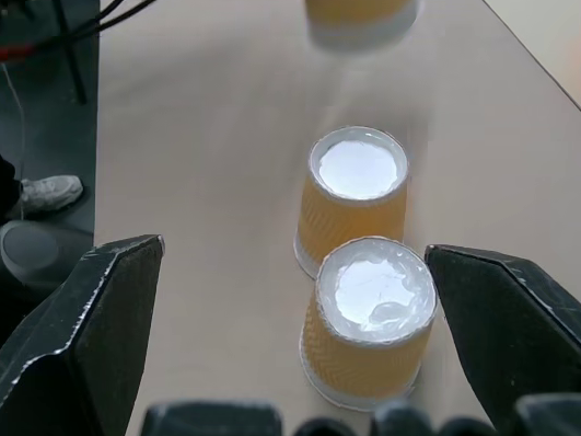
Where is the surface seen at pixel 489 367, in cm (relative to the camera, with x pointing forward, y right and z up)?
(8.0, 3.6, -2.7)

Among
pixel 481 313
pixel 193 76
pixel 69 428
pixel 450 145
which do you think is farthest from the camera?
pixel 193 76

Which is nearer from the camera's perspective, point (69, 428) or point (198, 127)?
point (69, 428)

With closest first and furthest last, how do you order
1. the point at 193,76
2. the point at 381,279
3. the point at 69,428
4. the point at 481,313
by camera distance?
the point at 69,428, the point at 481,313, the point at 381,279, the point at 193,76

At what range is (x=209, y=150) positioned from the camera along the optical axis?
0.345m

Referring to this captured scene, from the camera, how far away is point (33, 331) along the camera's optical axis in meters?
0.058

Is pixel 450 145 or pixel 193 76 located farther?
pixel 193 76

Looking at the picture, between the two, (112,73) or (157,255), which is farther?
(112,73)

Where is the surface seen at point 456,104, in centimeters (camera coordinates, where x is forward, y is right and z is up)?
(36.5, 13.6, 9.3)

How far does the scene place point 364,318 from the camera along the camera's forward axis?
17.9 centimetres

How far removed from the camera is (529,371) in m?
0.070

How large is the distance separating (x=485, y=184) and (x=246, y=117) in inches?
7.57

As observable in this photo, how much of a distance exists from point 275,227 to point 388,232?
91 mm

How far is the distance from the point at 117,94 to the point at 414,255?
318 mm

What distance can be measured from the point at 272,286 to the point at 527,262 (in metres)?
0.208

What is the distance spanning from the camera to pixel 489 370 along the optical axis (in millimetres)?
80

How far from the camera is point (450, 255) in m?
0.095

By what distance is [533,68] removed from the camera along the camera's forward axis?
388 mm

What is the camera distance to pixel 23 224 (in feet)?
1.440

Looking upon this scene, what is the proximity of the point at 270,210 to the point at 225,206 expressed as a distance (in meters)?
0.033

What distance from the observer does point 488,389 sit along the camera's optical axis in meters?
0.080

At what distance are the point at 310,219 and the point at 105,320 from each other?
18.4 centimetres

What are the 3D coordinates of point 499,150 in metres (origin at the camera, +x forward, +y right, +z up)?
(0.334, 0.157, 0.051)
